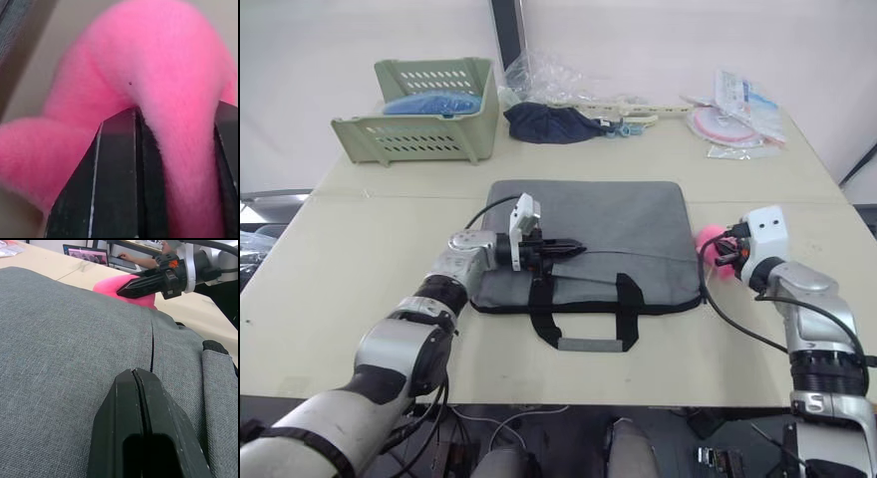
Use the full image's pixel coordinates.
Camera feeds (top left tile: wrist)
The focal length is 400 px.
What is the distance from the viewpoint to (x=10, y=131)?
0.100 m

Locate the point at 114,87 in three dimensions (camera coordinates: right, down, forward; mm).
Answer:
(-1, -8, 94)

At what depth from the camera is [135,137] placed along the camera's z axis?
0.070 m

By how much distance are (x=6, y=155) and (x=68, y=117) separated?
0.71 inches

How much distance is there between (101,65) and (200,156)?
3.9 cm

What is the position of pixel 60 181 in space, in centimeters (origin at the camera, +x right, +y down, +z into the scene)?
(-1.4, 1.5, 9.5)

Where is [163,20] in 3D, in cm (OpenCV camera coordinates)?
(0.9, -2.0, 8.0)

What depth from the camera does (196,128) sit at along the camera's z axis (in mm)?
68

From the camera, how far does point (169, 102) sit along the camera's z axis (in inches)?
2.74

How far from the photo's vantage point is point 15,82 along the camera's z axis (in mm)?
139

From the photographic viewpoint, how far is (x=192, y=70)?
0.073 metres

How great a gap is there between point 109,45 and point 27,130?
30 millimetres

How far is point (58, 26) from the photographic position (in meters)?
0.157

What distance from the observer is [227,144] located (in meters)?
0.065

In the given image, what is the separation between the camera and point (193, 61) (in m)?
0.074
